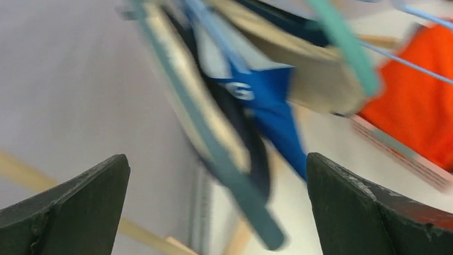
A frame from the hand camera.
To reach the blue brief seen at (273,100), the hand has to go right.
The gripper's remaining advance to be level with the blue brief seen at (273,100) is 7.4 centimetres.
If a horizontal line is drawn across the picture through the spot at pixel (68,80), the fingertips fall below it.
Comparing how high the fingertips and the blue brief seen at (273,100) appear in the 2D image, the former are lower.
